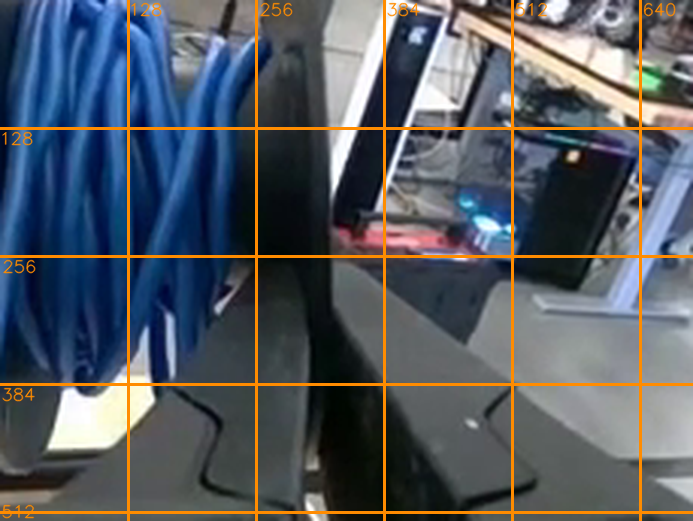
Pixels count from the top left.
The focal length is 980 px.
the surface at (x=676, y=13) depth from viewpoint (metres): 3.50
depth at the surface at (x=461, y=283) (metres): 2.46
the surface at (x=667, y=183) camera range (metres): 3.23
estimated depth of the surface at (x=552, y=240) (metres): 3.37
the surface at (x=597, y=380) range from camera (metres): 2.93
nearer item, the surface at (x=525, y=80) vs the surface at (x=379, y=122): surface at (x=379, y=122)
